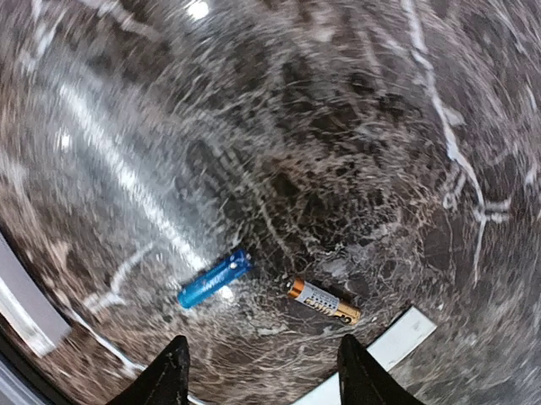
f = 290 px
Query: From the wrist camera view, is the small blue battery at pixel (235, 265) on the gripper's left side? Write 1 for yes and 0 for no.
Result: 1
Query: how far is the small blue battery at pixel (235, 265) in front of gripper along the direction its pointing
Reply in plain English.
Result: Estimated 41 millimetres.
